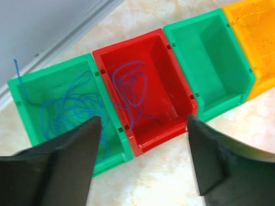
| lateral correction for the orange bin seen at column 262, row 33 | right: 25 cm |
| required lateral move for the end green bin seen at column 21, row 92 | left |
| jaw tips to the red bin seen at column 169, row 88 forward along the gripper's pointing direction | 15 cm |
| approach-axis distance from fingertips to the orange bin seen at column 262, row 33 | 26 cm |
